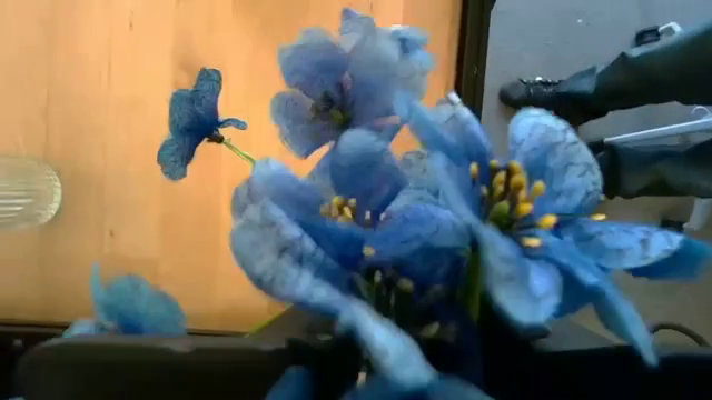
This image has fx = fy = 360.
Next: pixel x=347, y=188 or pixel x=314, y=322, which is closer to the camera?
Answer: pixel x=314, y=322
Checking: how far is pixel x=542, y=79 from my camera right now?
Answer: 120 centimetres
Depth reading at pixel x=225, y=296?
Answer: 31 centimetres
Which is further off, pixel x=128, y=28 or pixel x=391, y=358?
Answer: pixel x=128, y=28
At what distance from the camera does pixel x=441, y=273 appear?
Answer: 8 centimetres
